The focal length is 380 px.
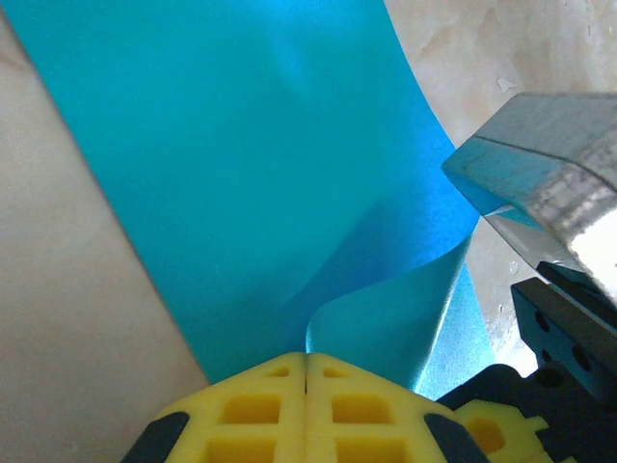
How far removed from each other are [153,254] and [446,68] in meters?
0.120

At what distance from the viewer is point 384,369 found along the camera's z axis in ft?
0.373

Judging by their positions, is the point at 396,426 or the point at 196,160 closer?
the point at 396,426

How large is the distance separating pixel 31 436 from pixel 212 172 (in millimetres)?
58

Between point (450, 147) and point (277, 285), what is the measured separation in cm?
8.6

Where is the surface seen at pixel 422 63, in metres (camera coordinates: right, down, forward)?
(0.041, -0.058, 0.127)

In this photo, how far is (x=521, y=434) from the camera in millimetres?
87

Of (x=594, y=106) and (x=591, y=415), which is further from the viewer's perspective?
(x=591, y=415)

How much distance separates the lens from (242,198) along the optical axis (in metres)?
0.088

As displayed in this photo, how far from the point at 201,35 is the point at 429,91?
0.081 metres

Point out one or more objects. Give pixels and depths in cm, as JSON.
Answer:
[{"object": "paper", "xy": [241, 145], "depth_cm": 8.8}]

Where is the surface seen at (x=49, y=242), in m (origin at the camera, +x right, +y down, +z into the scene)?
(-0.044, 0.001, 0.066)

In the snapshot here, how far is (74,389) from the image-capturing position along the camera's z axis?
6.8 cm

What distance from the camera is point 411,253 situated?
0.402 ft

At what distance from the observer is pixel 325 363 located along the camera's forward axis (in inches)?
3.31

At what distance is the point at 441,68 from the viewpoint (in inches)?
5.27

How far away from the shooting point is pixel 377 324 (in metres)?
0.112

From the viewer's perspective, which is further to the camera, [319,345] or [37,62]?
[319,345]
